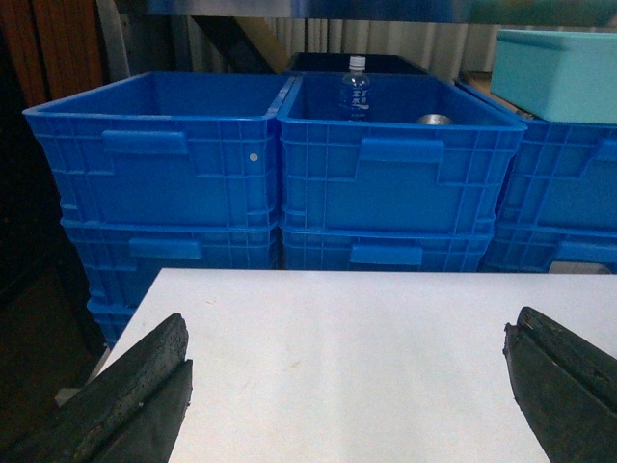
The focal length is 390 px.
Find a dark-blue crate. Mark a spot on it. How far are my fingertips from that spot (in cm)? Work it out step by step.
Where the fingertips would meet: at (350, 328), depth: about 10.0 cm
Dark-blue crate: at (388, 173), depth: about 51.5 cm
Ahead = object depth - fingertip depth = 51.5 - 10.0 = 41.5 cm
Right of the fingertips: about 8.7 cm
Down from the fingertips: about -11.1 cm
Straight-line distance = sqrt(ahead^2 + right^2 + down^2) = sqrt(41.5^2 + 8.7^2 + (-11.1)^2) = 43.8 cm
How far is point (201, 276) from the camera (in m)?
0.55
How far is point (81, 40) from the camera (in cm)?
73.6
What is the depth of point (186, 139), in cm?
47.9
